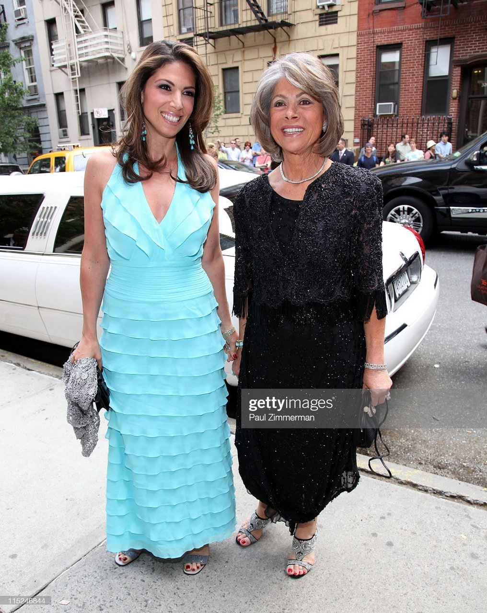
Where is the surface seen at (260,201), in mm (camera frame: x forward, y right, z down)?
(1942, 63, -399)

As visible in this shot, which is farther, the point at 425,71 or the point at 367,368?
the point at 425,71

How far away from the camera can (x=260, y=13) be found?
17.9 metres

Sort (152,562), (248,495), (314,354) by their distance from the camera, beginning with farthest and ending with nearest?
(248,495), (152,562), (314,354)

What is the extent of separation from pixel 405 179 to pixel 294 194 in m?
6.74

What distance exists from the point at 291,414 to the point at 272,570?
0.76 meters

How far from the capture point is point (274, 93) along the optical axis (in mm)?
1848

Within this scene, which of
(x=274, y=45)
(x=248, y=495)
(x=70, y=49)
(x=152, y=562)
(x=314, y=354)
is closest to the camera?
(x=314, y=354)

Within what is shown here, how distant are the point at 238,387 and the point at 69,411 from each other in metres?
0.70

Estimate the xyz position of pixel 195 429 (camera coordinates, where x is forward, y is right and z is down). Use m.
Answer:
(2.11, -0.20, 0.51)

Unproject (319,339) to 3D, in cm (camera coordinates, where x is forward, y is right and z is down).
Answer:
(193, 29, 13)

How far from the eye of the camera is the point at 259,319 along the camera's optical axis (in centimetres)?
204

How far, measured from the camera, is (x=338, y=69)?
16984mm

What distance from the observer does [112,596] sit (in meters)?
2.11

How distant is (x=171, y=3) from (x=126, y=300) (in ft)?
73.6

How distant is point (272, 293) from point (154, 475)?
35.3 inches

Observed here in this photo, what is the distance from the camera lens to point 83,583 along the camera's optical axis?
2.18 metres

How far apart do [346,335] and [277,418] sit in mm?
440

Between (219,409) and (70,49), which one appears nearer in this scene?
(219,409)

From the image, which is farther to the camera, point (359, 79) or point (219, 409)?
point (359, 79)

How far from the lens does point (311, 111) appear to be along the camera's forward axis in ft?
5.97

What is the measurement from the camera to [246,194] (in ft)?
6.60

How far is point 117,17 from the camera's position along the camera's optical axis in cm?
2270
